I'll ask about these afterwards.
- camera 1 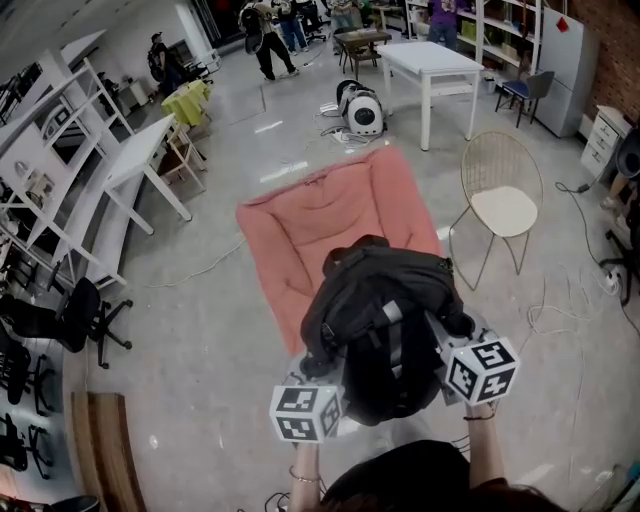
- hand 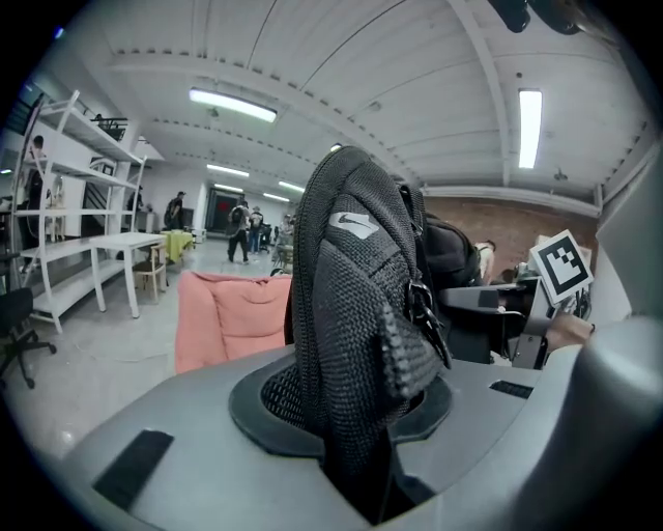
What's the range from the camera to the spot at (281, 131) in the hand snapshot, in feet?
7.8

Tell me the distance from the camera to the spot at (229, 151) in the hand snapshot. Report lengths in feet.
10.5

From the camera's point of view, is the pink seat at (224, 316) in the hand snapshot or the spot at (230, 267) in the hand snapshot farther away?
spot at (230, 267) in the hand snapshot

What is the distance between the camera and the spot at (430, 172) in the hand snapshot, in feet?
9.2

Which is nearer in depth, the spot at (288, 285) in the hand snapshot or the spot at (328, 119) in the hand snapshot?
spot at (288, 285) in the hand snapshot

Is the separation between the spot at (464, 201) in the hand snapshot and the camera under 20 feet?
Yes.

